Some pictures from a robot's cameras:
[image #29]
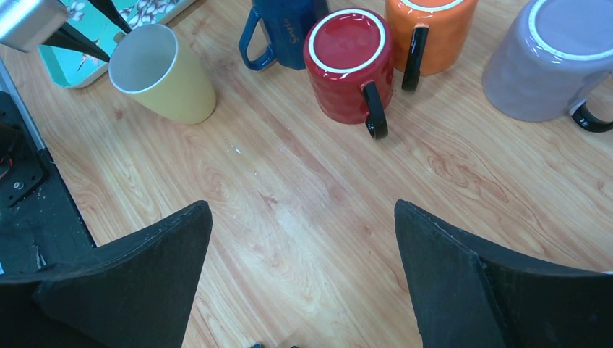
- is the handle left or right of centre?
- right
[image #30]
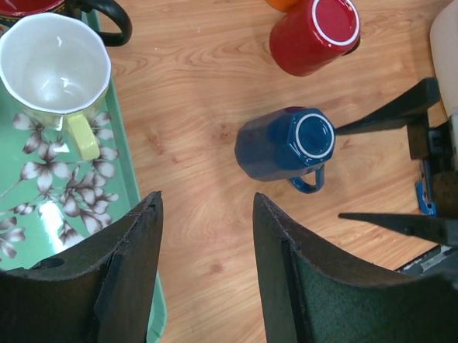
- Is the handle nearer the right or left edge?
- left
